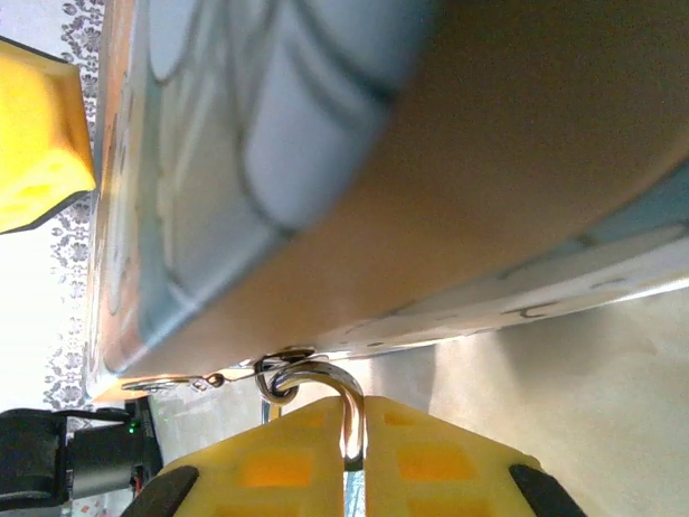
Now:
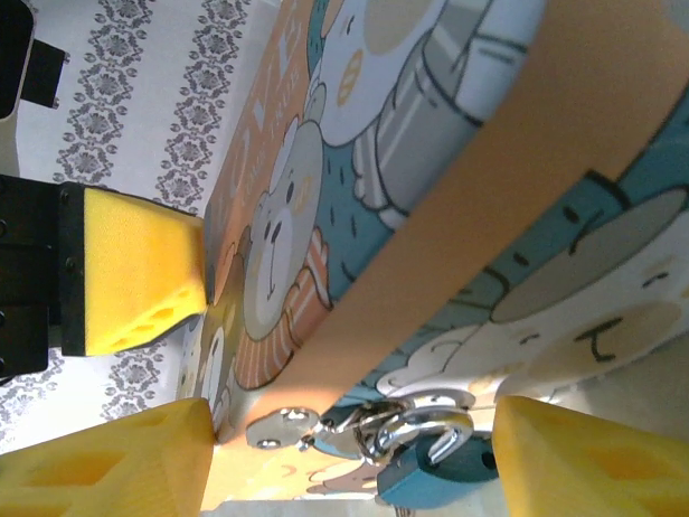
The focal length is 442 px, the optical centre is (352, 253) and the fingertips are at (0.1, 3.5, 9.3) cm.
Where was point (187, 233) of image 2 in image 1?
[42, 84]
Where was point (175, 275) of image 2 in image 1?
[35, 141]
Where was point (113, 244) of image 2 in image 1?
out of view
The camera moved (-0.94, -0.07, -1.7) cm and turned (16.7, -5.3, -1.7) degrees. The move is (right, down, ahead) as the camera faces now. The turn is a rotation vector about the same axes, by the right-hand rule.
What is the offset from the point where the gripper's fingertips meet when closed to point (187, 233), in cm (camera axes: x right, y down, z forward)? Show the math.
Same point in image 1: (42, 84)
Lens distortion: small
With the camera's turn undone = (42, 84) rotated by (-16.7, 5.3, 1.7) degrees = (119, 218)
Disparity in x = 119 − 187 = -68 px
Pixels from centre = 119 − 352 = -233 px
Depth = (focal length × move right − pixels from centre × move ahead) / disparity = (442 × (-0.94) − (-233) × (-1.7)) / (-68) = (-415.48 − 396.1) / (-68) = -811.58 / (-68) = 11.9 cm
Right of the camera = (x − centre x) × depth / focal length = (187 − 352) × 11.9 / 442 = -4.4 cm
Down from the camera = (y − centre y) × depth / focal length = (233 − 253) × 11.9 / 442 = -0.5 cm
Offset = (right, down, depth) − fingertips = (-4.4, -0.5, 11.9) − (0.1, 3.5, 9.3) = (-4.5, -4.0, 2.6) cm
If I closed now, would that point be between the fingertips? no
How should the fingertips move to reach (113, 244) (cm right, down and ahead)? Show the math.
Same point in image 1: out of view, so can't triangulate
Depth by eye ≈ 14.2 cm
Right of the camera = (x − centre x) × depth / focal length = (113 − 352) × 14.2 / 442 = -7.7 cm
Down from the camera = (y − centre y) × depth / focal length = (244 − 253) × 14.2 / 442 = -0.3 cm
Offset = (right, down, depth) − fingertips = (-7.7, -0.3, 14.2) − (0.1, 3.5, 9.3) = (-7.8, -3.8, 4.9) cm
If I closed now, would that point be between the fingertips? no
